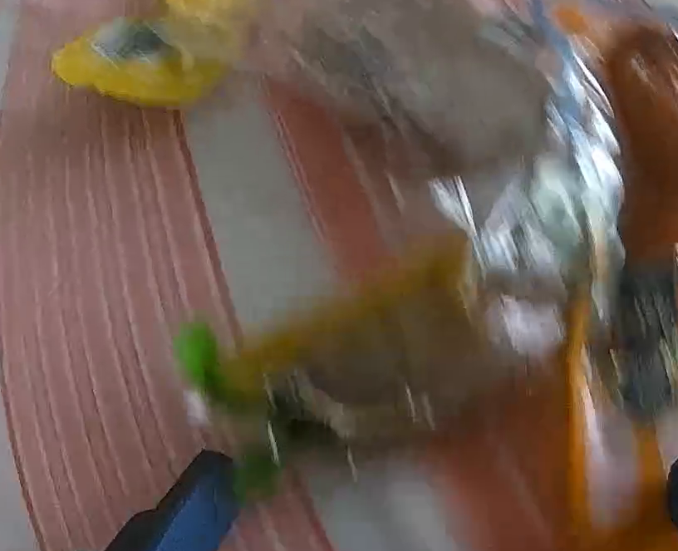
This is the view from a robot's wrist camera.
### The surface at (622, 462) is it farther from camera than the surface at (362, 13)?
No

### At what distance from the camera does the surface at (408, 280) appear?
0.099 m

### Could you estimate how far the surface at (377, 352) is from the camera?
0.100 m

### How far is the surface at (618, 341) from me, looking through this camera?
0.102 m

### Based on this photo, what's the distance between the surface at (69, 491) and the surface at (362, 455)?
0.079 m

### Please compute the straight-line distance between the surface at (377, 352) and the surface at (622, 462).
0.061 m

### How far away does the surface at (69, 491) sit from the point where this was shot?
0.112 m

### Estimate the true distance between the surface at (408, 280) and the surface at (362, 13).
0.083 m

